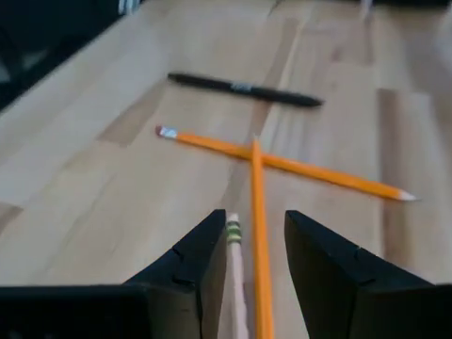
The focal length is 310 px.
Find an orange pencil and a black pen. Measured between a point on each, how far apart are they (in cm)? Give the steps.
Orange pencil: at (257, 202), depth ≈ 19.5 cm
Black pen: at (244, 89), depth ≈ 27.2 cm
Offset in the image plane ≈ 9.2 cm
Depth offset = 27.2 - 19.5 = 7.7 cm
Total distance = √(offset in the image plane² + depth offset²) = √(9.2² + 7.7²) = 12.0 cm
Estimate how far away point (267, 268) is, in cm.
16.5
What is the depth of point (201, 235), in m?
0.082
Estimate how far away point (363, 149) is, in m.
0.226
